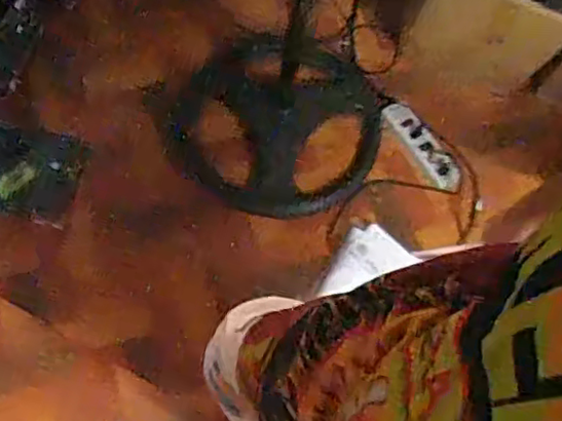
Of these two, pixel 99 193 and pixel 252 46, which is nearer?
pixel 99 193

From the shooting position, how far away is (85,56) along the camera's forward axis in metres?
1.628

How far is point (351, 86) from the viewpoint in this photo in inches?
62.80

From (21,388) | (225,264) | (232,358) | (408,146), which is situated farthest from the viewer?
(408,146)

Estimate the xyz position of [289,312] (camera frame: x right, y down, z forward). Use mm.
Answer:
(7, 123, 783)

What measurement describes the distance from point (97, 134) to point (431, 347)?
1.203 metres

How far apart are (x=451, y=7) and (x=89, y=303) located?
3.392 feet

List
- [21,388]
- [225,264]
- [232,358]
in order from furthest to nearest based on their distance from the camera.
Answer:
[225,264] → [21,388] → [232,358]

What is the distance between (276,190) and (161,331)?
434mm

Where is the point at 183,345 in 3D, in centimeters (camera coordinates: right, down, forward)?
(-21.5, 29.3, 138.5)

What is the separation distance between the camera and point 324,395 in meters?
0.636

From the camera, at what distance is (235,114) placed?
1550 mm

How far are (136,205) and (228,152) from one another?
259mm

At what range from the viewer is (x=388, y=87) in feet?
5.203

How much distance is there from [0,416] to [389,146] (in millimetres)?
1061

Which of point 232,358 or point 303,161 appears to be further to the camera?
point 303,161

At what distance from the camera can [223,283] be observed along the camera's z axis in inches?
56.93

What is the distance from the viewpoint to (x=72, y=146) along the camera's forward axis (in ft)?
4.864

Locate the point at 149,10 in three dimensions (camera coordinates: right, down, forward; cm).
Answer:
(-35.1, -52.9, 168.1)

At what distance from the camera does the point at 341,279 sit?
141.4cm

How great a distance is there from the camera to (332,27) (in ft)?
5.355

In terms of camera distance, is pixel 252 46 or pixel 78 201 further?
pixel 252 46

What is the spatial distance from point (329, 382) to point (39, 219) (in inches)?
40.04
